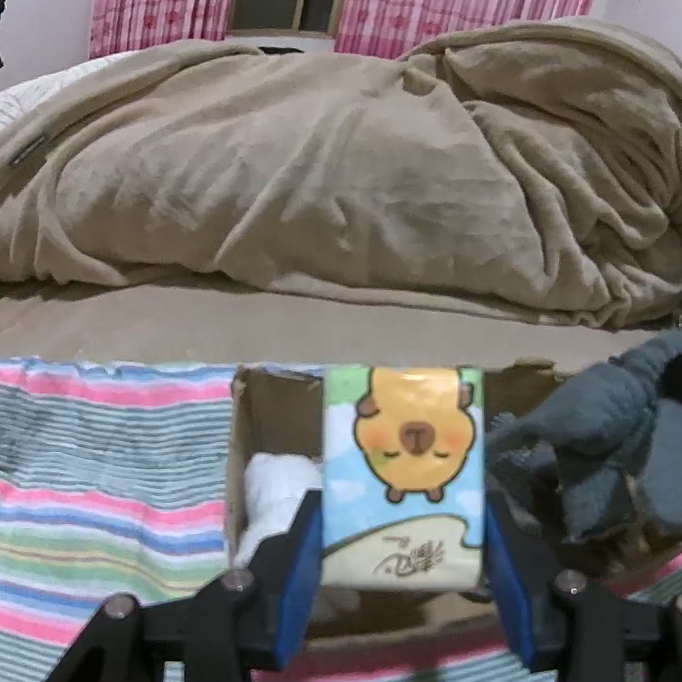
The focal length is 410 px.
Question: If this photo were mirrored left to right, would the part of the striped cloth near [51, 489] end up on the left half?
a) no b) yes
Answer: a

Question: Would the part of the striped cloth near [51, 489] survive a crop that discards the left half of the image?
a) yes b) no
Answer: b

